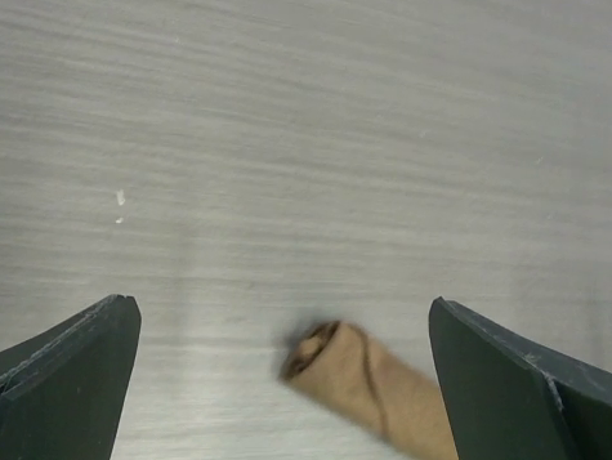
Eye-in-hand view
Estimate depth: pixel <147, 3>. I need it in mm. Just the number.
420

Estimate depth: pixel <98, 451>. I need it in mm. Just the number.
115

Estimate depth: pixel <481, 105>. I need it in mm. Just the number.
546

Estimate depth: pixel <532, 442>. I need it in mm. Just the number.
88

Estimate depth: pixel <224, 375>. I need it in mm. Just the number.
382

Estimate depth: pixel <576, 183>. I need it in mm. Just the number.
580

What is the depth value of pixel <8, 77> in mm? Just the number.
365

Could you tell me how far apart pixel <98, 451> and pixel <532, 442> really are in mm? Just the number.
94

